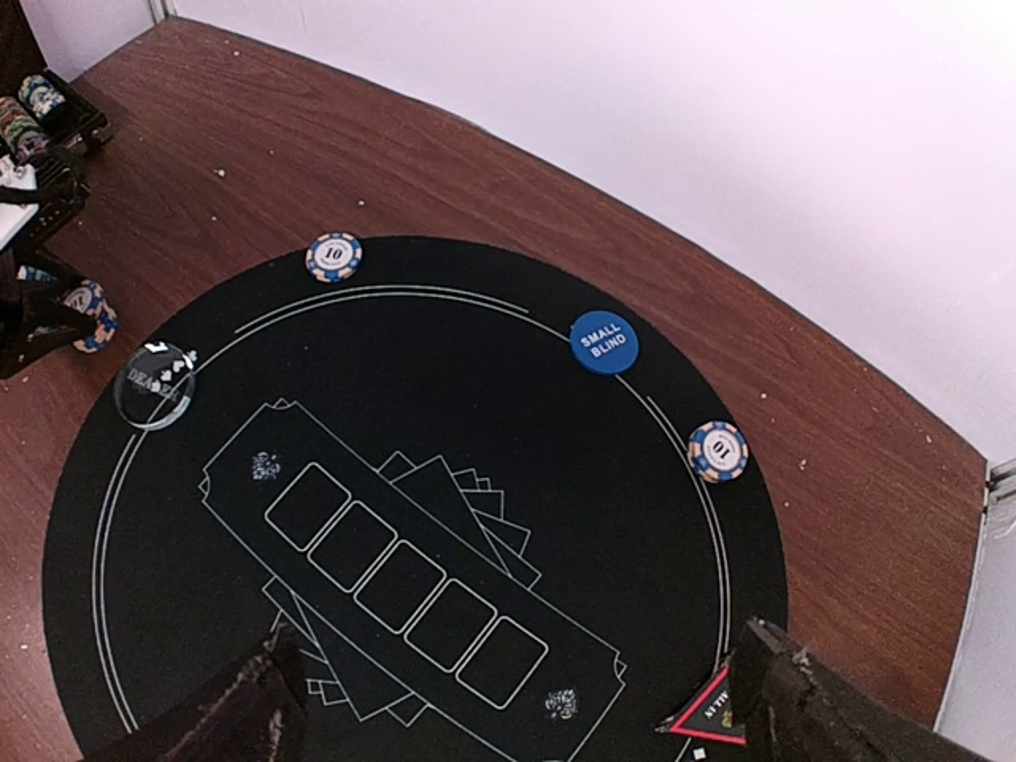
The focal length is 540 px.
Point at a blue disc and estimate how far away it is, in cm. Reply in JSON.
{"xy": [605, 340], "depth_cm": 36.5}
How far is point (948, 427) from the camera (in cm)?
38.8
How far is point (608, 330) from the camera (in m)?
0.369
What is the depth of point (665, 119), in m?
0.365
